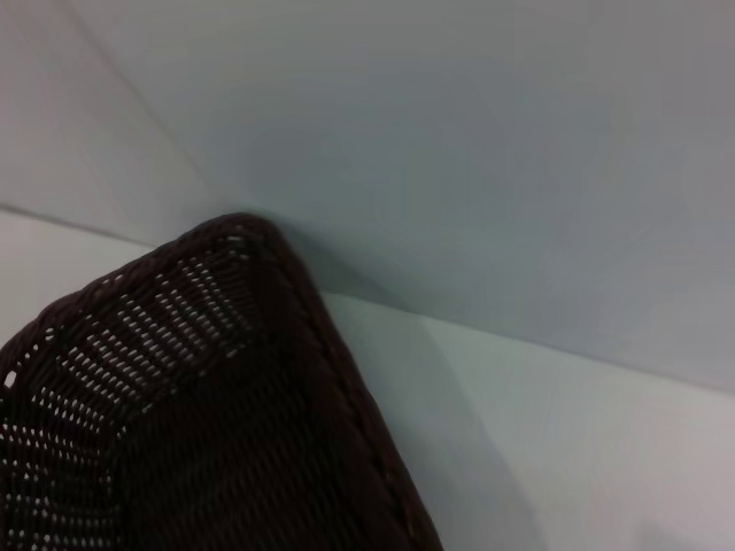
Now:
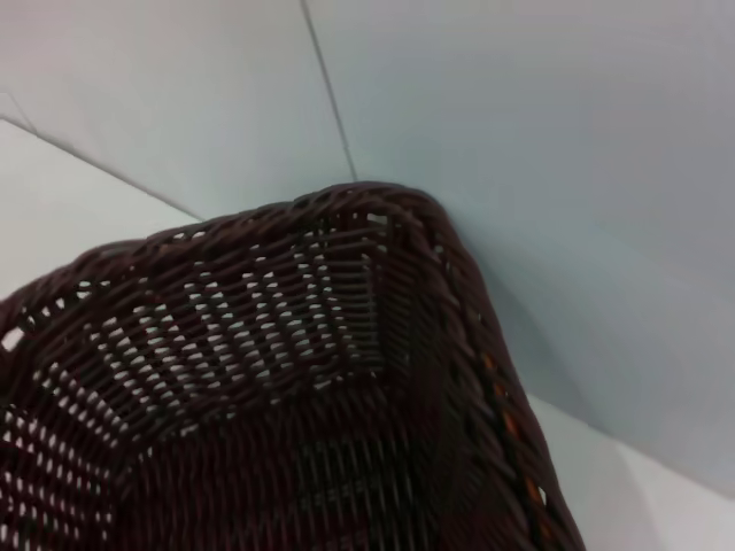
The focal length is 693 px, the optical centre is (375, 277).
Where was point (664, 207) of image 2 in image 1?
[390, 191]
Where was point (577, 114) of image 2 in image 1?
[325, 151]
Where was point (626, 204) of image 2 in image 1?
[373, 192]
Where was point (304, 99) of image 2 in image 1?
[174, 158]
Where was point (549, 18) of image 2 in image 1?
[287, 109]
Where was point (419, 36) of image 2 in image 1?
[226, 121]
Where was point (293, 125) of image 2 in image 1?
[173, 173]
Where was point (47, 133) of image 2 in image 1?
out of view
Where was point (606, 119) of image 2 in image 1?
[340, 153]
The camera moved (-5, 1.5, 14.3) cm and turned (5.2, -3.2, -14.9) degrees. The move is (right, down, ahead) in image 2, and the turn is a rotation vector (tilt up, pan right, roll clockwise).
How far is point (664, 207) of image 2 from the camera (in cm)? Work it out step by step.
Same point in image 1: (390, 191)
Lens distortion: small
Corrected for the turn = (390, 191) rotated by (-5.2, 3.2, 14.9) degrees = (442, 265)
Shift in x = 442 - 664 = -222 px
Pixels from centre = 442 - 375 = 67 px
Depth = (focal length * move right - pixels from centre * move ahead) / shift = (693 * (-5) - 67 * 14.3) / (-222) = (-3465 - 958.1) / (-222) = -4423.1 / (-222) = 19.9 cm
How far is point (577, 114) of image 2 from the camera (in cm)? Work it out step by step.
Same point in image 1: (325, 151)
Lens distortion: small
Corrected for the turn = (325, 151) rotated by (-5.2, 3.2, 14.9) degrees = (389, 211)
Shift in x = 389 - 577 = -188 px
Pixels from centre = 389 - 375 = 14 px
Depth = (focal length * move right - pixels from centre * move ahead) / shift = (693 * (-5) - 14 * 14.3) / (-188) = (-3465 - 200.2) / (-188) = -3665.2 / (-188) = 19.5 cm
